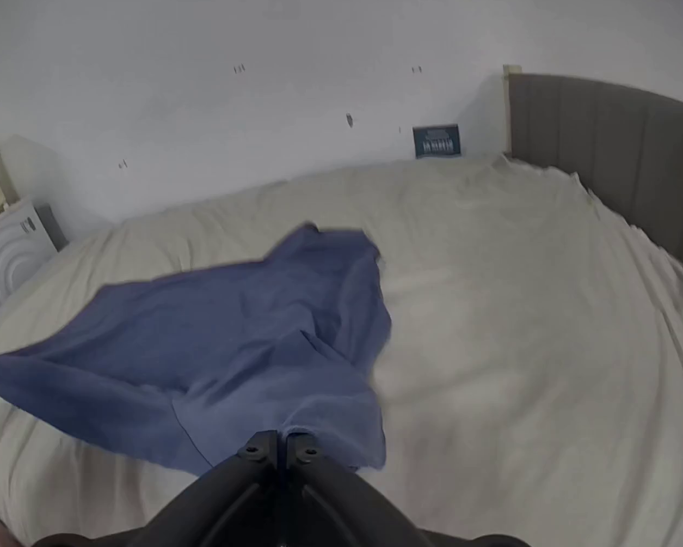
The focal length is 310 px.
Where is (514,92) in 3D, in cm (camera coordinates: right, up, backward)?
(60.5, 60.4, -84.5)

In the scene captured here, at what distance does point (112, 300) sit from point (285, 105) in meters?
0.873

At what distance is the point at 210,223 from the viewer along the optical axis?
829mm

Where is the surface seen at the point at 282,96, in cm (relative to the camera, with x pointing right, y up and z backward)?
(-18.5, 63.8, -98.9)

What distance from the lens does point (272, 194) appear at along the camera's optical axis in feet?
3.150

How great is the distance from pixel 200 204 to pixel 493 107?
1171 mm

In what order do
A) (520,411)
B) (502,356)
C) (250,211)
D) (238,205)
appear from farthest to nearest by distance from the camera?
(238,205), (250,211), (502,356), (520,411)

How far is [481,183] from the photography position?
73.6 centimetres

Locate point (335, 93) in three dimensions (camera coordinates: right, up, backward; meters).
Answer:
(0.004, 0.637, -0.991)

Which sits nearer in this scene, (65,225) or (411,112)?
(411,112)

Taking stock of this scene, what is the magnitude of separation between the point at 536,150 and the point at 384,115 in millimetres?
531

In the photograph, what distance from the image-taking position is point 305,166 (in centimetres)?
113.3

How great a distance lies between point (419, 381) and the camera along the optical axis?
0.320 meters

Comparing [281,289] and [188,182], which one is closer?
[281,289]

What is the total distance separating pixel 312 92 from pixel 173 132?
56.2 centimetres

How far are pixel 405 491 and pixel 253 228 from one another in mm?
645

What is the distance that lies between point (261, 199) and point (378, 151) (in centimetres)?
47.9

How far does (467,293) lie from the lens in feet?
1.371

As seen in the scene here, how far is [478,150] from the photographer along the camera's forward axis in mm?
1084

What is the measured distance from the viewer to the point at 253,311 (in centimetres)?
42.0

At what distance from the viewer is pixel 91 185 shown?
3.650ft

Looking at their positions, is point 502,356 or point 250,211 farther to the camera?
point 250,211

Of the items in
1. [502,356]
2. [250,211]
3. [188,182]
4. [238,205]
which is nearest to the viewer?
[502,356]
